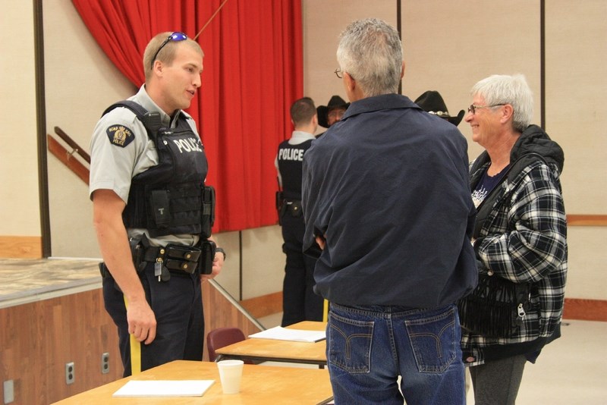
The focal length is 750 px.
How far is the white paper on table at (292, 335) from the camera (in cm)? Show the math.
Edge pixels: (256, 333), (324, 338)
Physical size ≈ 27.4 cm
Size in pixels = √((324 − 256)² + (338 − 333)²) = 68 px
Depth = focal length × physical size ÷ size in pixels = 750 × 27.4 ÷ 68 = 302.2 cm
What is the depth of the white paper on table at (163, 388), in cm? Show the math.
Edge pixels: (119, 388), (209, 388)
Physical size ≈ 25.1 cm
Size in pixels = 209 − 119 = 90 px
Depth = focal length × physical size ÷ size in pixels = 750 × 25.1 ÷ 90 = 209.2 cm
